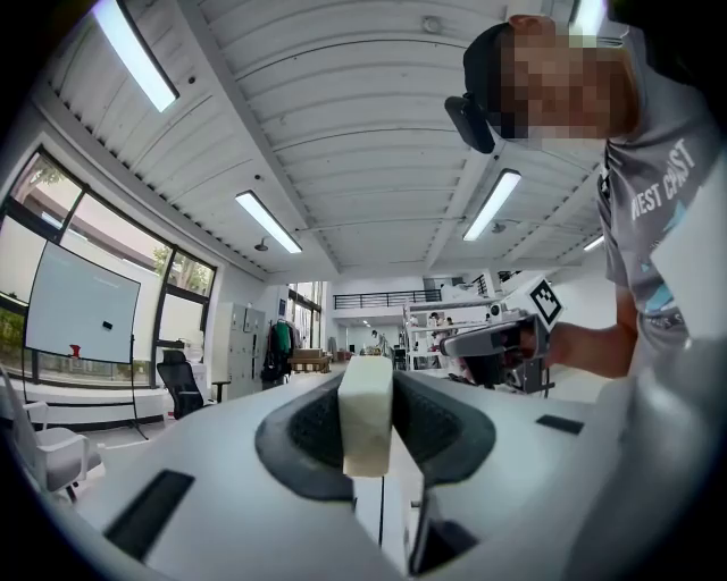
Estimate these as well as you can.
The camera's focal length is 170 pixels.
- how far away is the spot at (422, 346) from the camera in this shot
Round it.
- About 2.7 meters
- How far is the spot at (457, 249) from where the picture was taken? Round it.
- About 3.1 meters
- Which has more distance from the camera: the spot at (248, 226) or the spot at (297, 292)?
- The spot at (297, 292)
